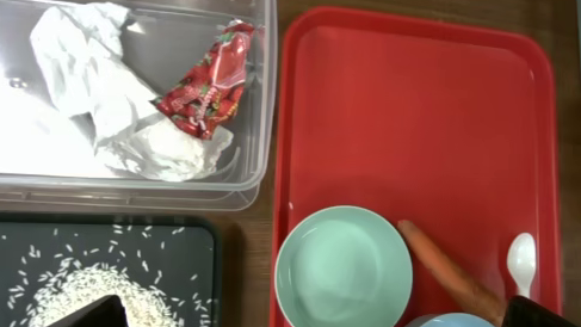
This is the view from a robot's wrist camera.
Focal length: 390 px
Q: What distance separates the point at (171, 178) from the camera?
A: 29.6 centimetres
Q: Given the point at (354, 7) and the point at (210, 252), return the one closer to the camera.
A: the point at (210, 252)
Q: Now find how far the point at (440, 131) is from the point at (171, 178).
A: 27.2 centimetres
Q: Guess how far the point at (477, 192) is from the lens.
A: 39.4 centimetres
Q: How far does the point at (300, 154) lie from the point of view of this shot?
A: 37.9 centimetres
Q: Depth estimate for the point at (440, 131), please.
A: 39.9 centimetres
